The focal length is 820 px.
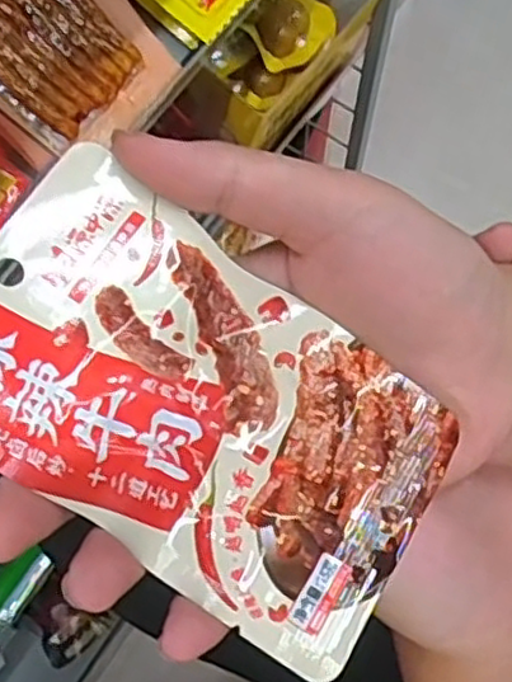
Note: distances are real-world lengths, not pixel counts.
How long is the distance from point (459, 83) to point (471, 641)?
43.05 inches

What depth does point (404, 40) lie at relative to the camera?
1.23 m

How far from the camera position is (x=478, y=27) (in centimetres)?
126.6

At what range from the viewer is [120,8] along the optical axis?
0.40 metres

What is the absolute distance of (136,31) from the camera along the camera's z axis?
15.82 inches

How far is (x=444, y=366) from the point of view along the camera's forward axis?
9.48 inches

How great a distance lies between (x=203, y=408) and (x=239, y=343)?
0.02 meters

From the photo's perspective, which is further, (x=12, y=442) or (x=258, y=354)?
(x=258, y=354)

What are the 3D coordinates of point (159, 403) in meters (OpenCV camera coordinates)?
(-0.026, 0.017, 0.219)

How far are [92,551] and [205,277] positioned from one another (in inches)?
3.24

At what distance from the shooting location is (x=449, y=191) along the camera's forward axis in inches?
46.79

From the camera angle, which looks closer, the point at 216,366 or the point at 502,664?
the point at 216,366

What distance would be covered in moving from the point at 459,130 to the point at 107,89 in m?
0.91

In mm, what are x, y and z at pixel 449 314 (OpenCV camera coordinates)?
(55, -8, 235)

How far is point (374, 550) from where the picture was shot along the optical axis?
0.757ft

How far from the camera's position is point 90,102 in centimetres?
38.5

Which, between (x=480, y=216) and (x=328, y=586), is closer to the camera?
(x=328, y=586)

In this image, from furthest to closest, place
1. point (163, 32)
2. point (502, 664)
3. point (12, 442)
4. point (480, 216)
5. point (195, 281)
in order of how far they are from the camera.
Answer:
point (480, 216) > point (163, 32) > point (502, 664) > point (195, 281) > point (12, 442)

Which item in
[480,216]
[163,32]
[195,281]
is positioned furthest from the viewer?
[480,216]

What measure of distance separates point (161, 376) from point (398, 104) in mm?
1050

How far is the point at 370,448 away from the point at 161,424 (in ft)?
0.21

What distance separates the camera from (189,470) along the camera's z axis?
0.724ft

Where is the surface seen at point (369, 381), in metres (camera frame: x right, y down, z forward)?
(0.034, 0.012, 0.243)
